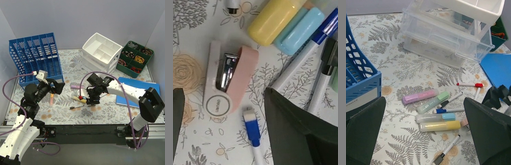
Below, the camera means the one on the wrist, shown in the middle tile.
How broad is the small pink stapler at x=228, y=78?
3.6 centimetres
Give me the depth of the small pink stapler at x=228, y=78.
19.5 centimetres
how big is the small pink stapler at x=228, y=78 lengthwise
5.7 centimetres
